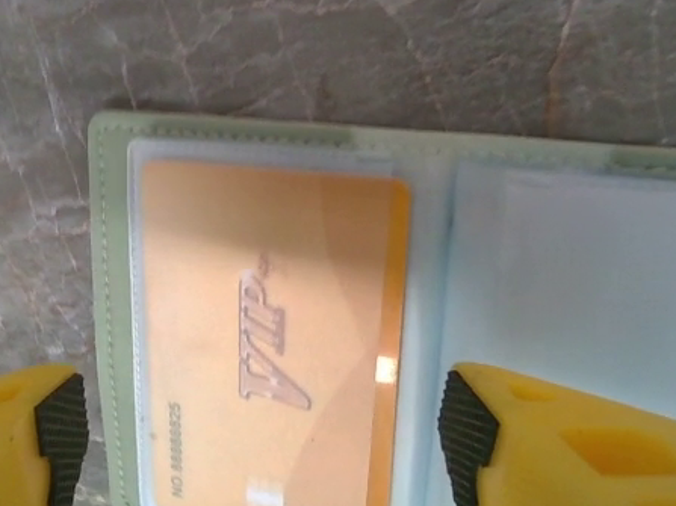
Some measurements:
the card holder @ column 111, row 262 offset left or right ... 3 centimeters to the left.
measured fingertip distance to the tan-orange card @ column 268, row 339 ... 3 centimeters.
